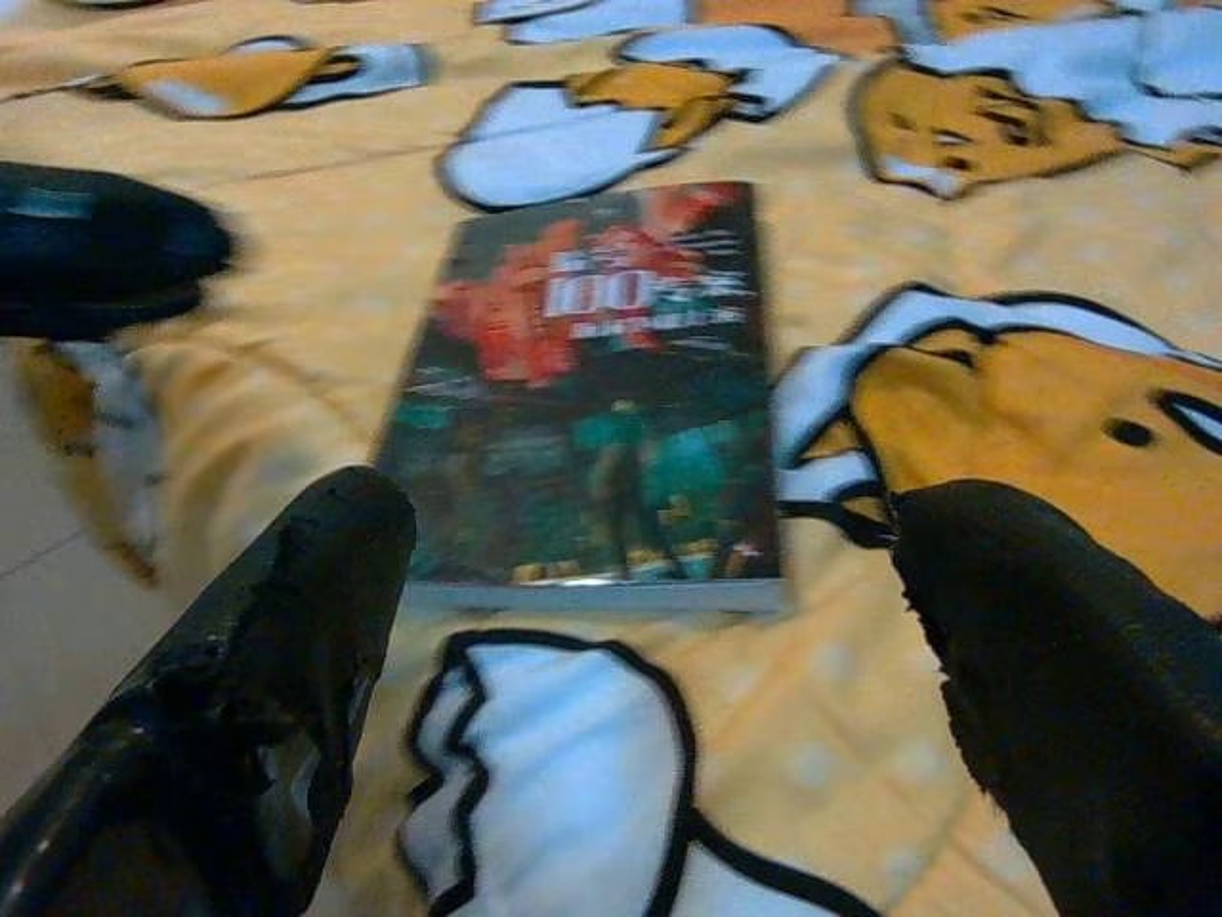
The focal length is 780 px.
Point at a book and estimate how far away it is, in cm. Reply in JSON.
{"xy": [579, 434], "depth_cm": 26.9}
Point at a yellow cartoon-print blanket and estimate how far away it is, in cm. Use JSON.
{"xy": [986, 176], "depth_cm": 35.6}
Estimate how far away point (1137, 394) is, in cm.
25.0
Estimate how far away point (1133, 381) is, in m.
0.254
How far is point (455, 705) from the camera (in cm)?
22.3
